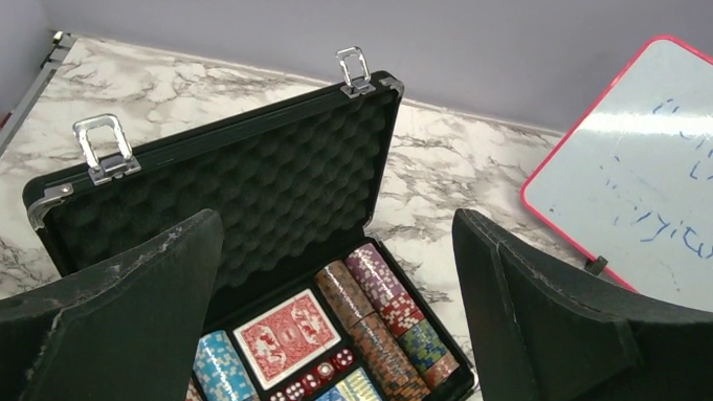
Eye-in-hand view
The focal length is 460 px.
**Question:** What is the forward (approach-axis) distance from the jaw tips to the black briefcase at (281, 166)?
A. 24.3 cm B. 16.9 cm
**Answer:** B

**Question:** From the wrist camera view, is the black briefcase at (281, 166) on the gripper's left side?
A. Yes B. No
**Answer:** A

